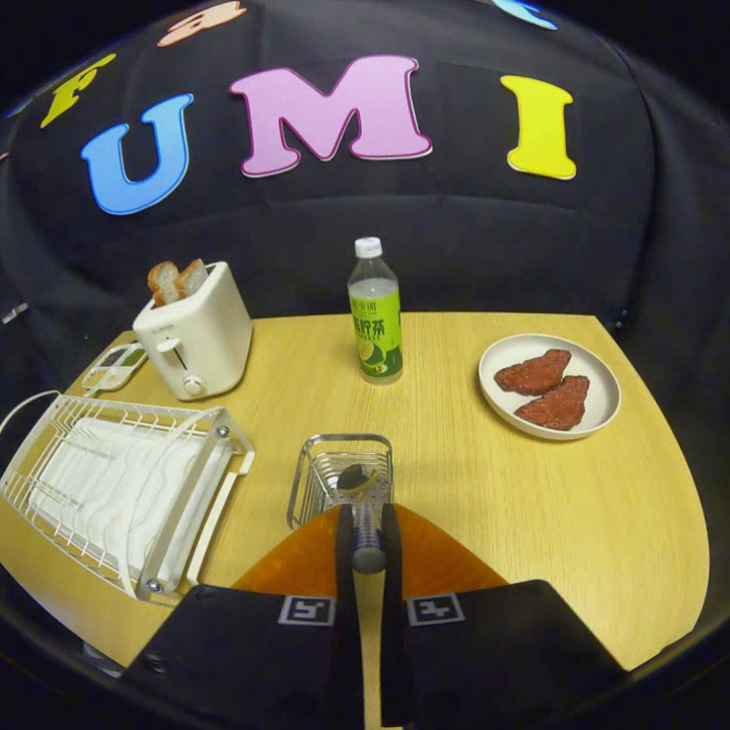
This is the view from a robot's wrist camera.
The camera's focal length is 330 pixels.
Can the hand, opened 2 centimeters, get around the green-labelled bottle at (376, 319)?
No.
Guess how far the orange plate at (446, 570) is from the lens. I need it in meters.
0.084 meters.
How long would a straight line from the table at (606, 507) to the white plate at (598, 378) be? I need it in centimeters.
21.2 centimeters.
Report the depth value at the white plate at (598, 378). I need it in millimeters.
383 millimeters.
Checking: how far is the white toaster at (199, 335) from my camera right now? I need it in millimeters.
391 millimeters.
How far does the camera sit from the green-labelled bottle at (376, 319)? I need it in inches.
14.8 inches.
